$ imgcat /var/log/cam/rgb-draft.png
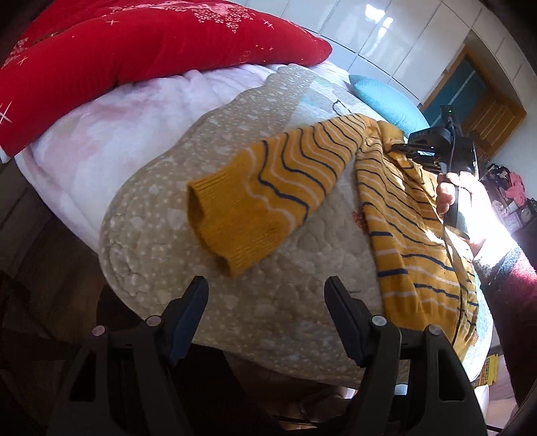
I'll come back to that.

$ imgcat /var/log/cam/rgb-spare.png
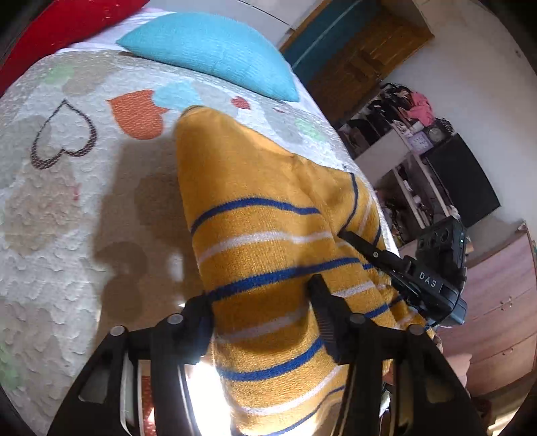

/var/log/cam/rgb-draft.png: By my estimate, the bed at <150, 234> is 13.8 centimetres from the camera.
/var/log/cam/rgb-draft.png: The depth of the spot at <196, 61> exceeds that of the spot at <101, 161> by 12.6 centimetres.
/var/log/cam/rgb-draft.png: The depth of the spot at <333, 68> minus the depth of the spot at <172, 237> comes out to 81.7 centimetres.
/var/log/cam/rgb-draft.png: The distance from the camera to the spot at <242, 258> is 12.2 centimetres.
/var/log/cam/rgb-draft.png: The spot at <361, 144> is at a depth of 30.4 centimetres.
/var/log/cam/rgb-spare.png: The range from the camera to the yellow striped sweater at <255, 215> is 11.3 centimetres.
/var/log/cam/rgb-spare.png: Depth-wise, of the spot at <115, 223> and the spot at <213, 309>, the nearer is the spot at <213, 309>.
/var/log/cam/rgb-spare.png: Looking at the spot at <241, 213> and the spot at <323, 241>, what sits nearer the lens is the spot at <241, 213>.
